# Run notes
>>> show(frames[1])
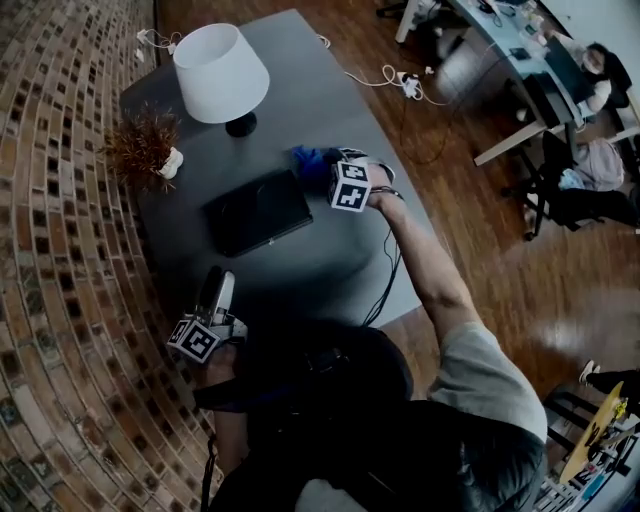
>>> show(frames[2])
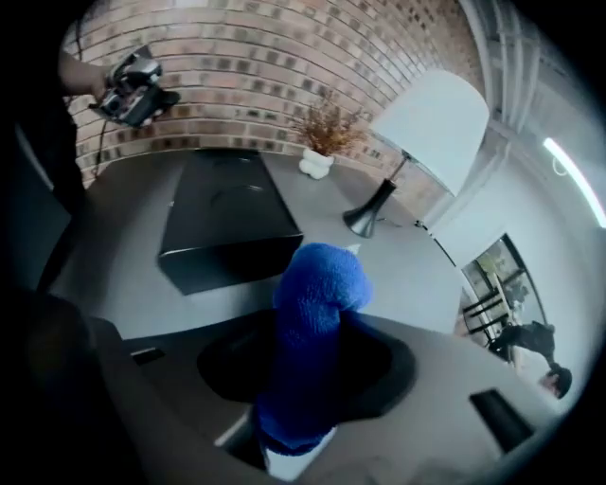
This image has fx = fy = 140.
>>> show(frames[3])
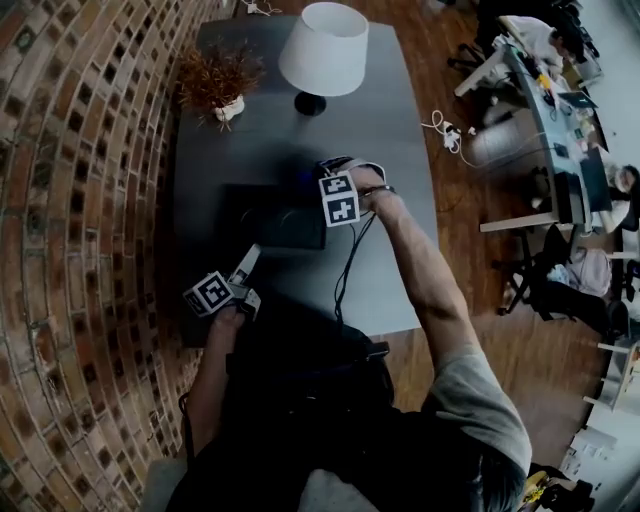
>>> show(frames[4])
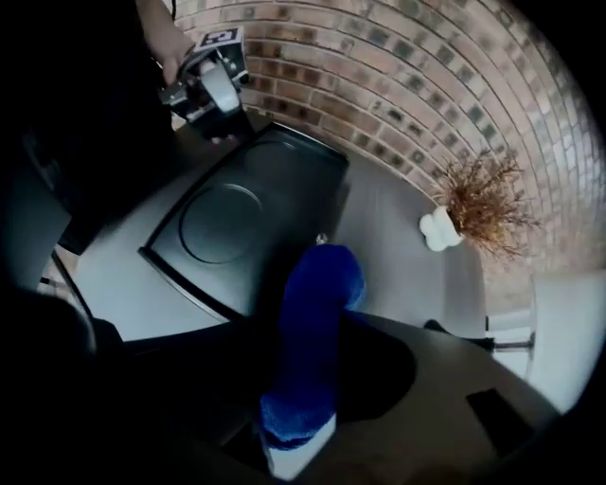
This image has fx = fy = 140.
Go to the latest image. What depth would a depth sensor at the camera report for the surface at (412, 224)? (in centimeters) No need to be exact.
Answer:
30
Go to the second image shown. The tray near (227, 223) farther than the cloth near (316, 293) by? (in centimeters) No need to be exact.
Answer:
6
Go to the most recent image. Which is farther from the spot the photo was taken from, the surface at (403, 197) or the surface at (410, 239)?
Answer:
surface at (403, 197)
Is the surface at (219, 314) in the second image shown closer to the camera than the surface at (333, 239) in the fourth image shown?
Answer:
yes
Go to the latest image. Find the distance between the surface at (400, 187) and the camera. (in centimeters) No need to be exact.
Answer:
35
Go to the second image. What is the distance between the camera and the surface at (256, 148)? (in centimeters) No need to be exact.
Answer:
56
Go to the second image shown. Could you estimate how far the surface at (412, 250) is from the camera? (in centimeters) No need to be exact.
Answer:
38
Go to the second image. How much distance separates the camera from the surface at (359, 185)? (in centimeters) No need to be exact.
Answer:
58
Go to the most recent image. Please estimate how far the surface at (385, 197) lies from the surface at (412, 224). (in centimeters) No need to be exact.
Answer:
9
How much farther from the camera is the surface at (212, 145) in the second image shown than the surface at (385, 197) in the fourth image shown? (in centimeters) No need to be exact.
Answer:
16
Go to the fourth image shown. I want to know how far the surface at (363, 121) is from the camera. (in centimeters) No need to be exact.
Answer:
35
